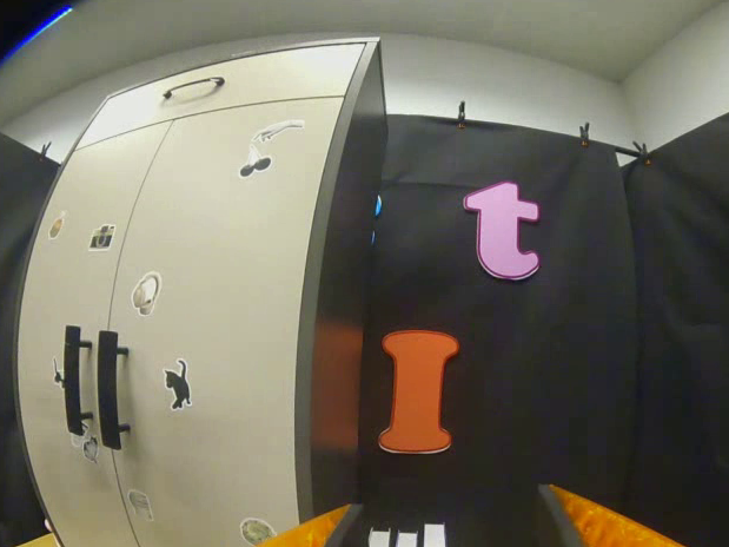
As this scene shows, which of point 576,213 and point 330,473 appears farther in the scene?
point 576,213

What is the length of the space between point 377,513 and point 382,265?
67.0cm

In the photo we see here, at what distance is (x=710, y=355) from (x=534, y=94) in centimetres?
158.3

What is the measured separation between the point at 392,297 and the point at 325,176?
508 millimetres

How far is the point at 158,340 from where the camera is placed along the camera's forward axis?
0.36 m

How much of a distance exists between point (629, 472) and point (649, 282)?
58.1 cm

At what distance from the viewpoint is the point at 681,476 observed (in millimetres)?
485

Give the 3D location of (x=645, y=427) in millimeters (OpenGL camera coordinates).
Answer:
(681, -404, -643)

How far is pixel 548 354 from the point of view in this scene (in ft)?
2.54

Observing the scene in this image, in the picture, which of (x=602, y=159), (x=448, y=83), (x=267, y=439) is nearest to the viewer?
(x=267, y=439)

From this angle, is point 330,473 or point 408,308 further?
point 408,308

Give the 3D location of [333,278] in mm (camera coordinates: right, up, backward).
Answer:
(-34, -6, -419)

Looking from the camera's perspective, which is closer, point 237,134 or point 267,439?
point 267,439

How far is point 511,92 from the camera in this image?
5.068 ft

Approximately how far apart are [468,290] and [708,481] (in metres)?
0.78

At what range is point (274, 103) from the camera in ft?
1.44

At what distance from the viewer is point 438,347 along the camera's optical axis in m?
0.80

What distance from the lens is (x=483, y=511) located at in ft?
2.20

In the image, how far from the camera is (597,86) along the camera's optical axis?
1574 millimetres

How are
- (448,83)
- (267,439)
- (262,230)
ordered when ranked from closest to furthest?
(267,439) → (262,230) → (448,83)

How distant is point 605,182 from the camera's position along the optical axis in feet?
2.98

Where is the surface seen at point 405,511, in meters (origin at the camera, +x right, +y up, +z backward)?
(0.071, -0.615, -0.697)

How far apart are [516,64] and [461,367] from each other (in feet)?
6.18
